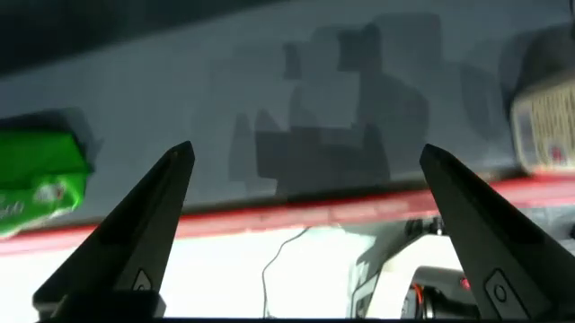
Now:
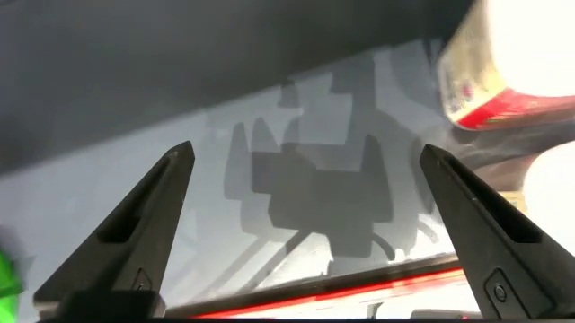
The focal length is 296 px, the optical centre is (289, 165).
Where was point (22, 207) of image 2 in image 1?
[89, 91]
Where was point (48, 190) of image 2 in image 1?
[116, 75]
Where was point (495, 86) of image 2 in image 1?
out of view
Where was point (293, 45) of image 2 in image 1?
out of view
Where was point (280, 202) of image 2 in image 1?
[372, 98]
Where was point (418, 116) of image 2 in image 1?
[540, 14]
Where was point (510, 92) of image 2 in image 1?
out of view
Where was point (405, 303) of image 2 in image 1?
hidden
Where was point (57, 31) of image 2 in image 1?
out of view
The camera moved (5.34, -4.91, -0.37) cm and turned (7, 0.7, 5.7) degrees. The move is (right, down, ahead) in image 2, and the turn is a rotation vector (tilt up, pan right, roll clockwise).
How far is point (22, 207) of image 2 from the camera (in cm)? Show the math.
In image 1: (89, 91)
Lens distortion: small
Corrected for the turn = (89, 91) rotated by (-7, -0.7, -5.7) degrees = (83, 148)
Parallax in x = 83 − 22 = 61 px
Pixels from centre = 83 − 289 = -206 px
Depth = (focal length × move right − pixels from centre × move ahead) / parallax = (296 × 5.34 − (-206) × (-0.37)) / 61 = (1580.64 − 76.22) / 61 = 1504.42 / 61 = 24.7 cm
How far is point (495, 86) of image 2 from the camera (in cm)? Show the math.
In image 1: out of view, so can't triangulate
Depth by eye ≈ 11.6 cm
